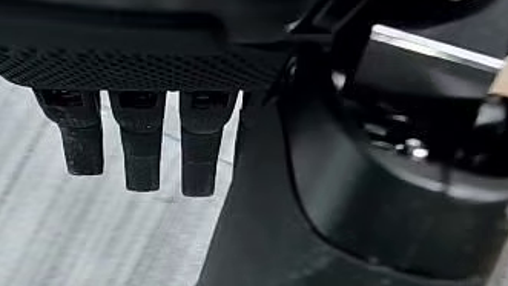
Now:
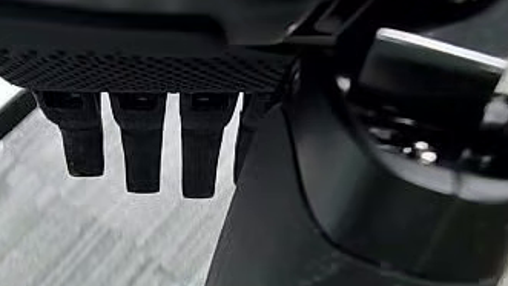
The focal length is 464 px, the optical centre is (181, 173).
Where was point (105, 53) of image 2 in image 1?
on the gripper
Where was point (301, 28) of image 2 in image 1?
on the gripper
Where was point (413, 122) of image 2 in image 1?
on the gripper
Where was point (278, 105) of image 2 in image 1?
on the gripper
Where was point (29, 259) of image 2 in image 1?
out of view
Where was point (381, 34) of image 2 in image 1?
on the gripper
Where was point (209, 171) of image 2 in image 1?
on the gripper
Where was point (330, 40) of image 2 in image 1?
on the gripper
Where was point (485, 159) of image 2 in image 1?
on the gripper
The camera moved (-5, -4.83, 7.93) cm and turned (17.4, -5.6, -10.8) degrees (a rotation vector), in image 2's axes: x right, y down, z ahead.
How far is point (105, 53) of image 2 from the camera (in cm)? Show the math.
In image 1: it moves with the camera, so can't triangulate
Depth by eye ≈ 7.0 cm
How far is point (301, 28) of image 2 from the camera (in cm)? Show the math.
In image 1: it moves with the camera, so can't triangulate
Depth by eye ≈ 6.5 cm
